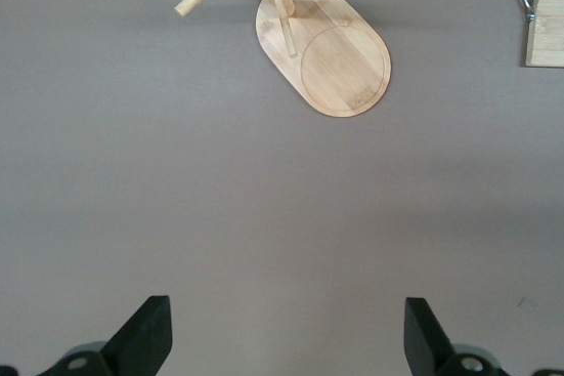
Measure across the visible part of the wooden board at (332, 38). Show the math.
Physical span ~ 13.4 cm
Edge pixels: (287, 79), (358, 15)
Span in pixels = sqrt((358 - 287)**2 + (79 - 15)**2) = 96 px
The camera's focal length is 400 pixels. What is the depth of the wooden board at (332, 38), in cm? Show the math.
Distance = focal length * physical span / span in pixels = 400 * 13.4 / 96 = 55.8 cm
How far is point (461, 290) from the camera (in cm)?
61.8
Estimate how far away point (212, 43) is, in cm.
58.3
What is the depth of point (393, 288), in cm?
62.3
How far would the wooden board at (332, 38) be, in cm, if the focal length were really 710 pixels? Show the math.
Distance = focal length * physical span / span in pixels = 710 * 13.4 / 96 = 99.1 cm
